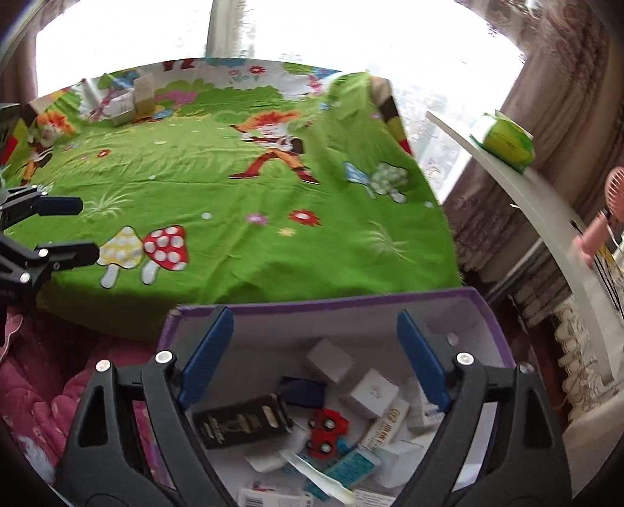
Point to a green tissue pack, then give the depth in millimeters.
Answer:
(507, 140), 336 millimeters

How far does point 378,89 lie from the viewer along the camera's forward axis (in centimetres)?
34.3

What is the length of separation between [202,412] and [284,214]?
21.9 centimetres

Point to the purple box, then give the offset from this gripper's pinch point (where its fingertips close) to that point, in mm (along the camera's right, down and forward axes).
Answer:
[332, 304], offset (12, 13, 60)

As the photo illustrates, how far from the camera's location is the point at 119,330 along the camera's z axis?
169 mm

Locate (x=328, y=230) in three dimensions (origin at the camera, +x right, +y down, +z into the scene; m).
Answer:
(0.014, -0.013, 0.257)

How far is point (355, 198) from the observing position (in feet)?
0.93

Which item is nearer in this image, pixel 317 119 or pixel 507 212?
pixel 317 119

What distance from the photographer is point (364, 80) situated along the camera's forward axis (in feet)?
1.21

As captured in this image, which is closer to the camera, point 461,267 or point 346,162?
point 346,162

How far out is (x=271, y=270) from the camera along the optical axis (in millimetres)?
200

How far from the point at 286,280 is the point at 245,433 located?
0.471 feet

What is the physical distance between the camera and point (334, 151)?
330mm

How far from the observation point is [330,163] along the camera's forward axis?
32.6cm

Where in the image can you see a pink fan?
(601, 218)

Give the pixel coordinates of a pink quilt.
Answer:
(39, 390)

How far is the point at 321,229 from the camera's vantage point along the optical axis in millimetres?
255

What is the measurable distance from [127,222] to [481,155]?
54.4cm

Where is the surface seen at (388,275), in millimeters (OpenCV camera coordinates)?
(71, 32, 224)

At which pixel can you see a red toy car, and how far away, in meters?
[326,429], 0.177 meters

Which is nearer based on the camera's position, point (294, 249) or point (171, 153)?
point (294, 249)

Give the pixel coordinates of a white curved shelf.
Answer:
[538,203]

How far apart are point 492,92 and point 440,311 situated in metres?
0.77
